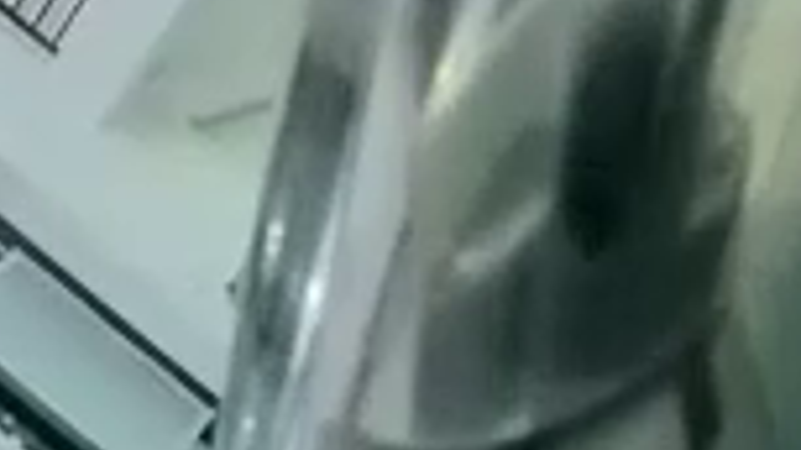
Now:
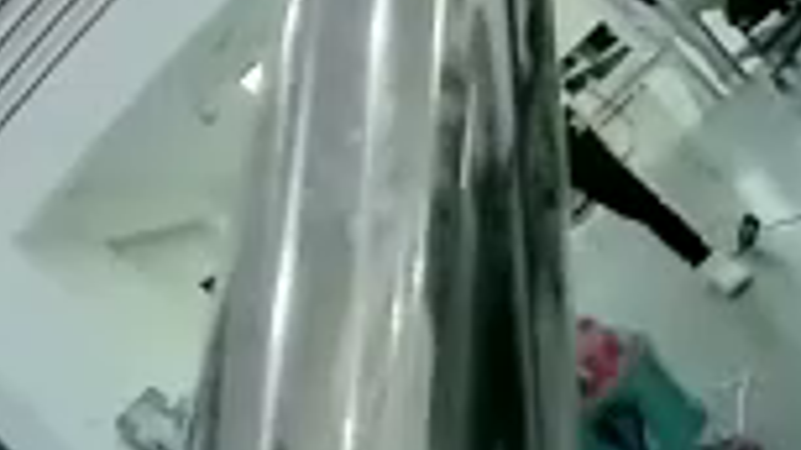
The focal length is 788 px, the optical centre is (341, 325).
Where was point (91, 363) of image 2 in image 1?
[196, 234]
